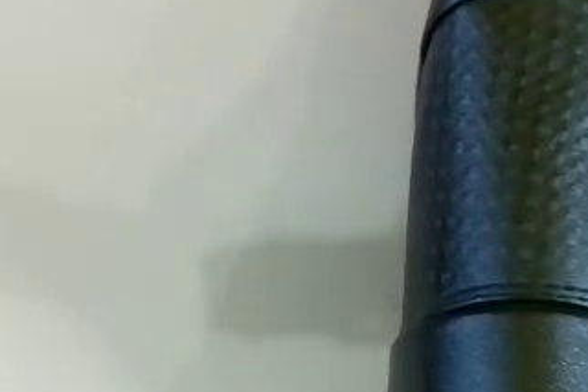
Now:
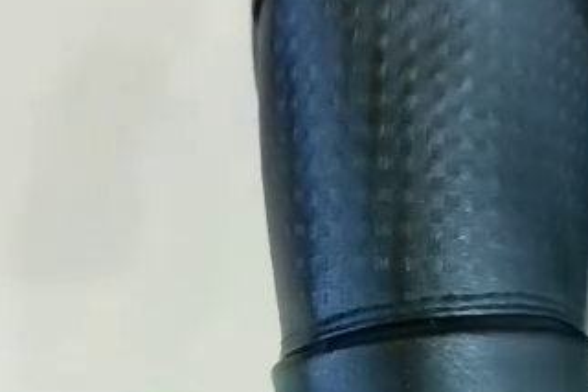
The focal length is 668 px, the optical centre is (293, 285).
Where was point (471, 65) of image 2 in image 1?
moved
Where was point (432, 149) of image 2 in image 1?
moved
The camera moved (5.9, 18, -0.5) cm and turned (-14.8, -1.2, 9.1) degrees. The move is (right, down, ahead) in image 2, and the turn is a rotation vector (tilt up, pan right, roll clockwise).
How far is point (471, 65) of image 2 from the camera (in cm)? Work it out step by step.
Same point in image 1: it moved, so can't triangulate
Estimated depth ~ 11.4 cm
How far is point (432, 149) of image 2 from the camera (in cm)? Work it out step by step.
Same point in image 1: it moved, so can't triangulate
Estimated depth ~ 11.3 cm
